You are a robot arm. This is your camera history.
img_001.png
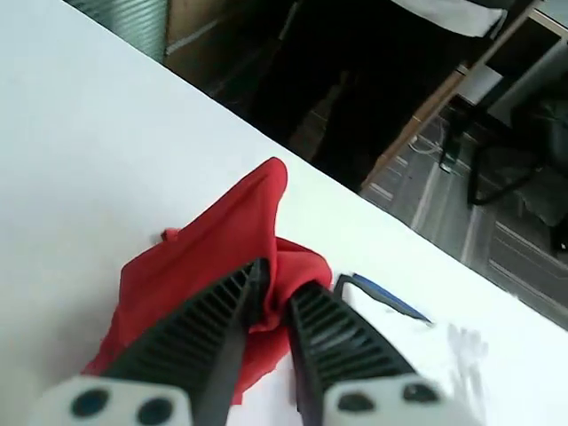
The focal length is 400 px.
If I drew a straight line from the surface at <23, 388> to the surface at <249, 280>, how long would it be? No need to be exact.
Roughly 30 cm.

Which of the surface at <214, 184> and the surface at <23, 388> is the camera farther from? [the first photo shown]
The surface at <214, 184>.

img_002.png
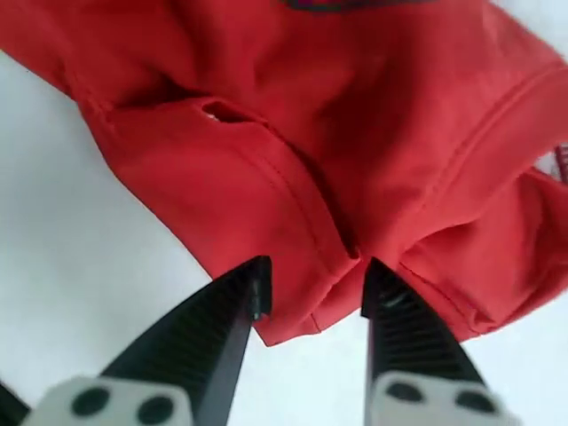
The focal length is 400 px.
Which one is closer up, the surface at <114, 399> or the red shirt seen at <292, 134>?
The surface at <114, 399>.

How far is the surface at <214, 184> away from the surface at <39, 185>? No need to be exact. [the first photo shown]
Roughly 18 cm.

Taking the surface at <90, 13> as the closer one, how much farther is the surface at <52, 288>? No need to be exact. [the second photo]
Roughly 4 cm.

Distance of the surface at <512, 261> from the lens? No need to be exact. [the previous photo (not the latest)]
Roughly 167 cm.

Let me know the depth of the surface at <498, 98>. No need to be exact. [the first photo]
Roughly 195 cm.

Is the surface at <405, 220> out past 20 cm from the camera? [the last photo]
No.

